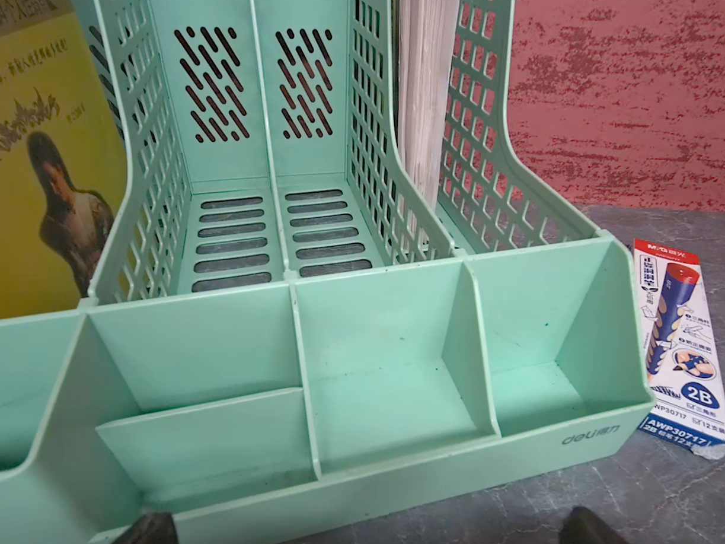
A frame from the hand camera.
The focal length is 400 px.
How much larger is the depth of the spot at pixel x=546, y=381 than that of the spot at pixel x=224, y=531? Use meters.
~0.08 m
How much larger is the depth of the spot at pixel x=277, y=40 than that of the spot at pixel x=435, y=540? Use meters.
~0.18 m
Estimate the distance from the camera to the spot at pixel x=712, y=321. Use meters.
~0.29 m
